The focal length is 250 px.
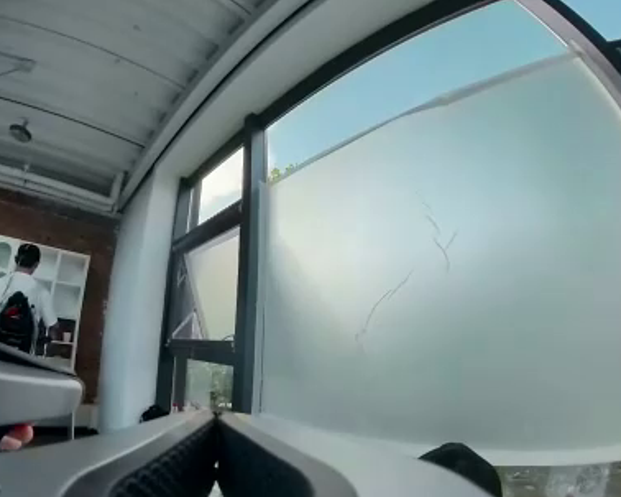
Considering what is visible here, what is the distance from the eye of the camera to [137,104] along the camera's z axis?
1537 millimetres

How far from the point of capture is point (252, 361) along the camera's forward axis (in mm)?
1034

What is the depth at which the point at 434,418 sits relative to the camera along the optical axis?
26.01 inches

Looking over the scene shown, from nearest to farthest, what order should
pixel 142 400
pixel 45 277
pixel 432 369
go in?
pixel 432 369 → pixel 142 400 → pixel 45 277

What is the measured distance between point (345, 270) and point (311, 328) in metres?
0.268

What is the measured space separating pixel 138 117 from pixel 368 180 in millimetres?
1864

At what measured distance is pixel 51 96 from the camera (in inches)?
44.35

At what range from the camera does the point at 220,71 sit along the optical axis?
1.344 meters

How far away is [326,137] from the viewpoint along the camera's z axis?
1282 millimetres

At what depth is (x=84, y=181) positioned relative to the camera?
6.552 feet

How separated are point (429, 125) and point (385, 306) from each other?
27.68 inches

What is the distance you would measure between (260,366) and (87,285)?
2.200 meters

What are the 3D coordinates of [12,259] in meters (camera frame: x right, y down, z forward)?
(-2.457, -0.046, 1.131)

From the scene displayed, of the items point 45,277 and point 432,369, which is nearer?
point 432,369

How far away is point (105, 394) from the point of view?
4.627 feet

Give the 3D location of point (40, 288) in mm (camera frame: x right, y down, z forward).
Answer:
(-1809, 200, 1026)

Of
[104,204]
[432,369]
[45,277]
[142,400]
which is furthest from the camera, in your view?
[104,204]

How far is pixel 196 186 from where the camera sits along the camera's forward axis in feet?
6.684

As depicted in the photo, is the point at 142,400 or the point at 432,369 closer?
the point at 432,369

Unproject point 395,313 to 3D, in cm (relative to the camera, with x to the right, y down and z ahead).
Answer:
(29.1, 20.8, 84.8)

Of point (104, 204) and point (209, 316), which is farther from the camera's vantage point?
point (104, 204)

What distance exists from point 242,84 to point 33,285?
194.2cm

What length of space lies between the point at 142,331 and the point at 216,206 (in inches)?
42.57
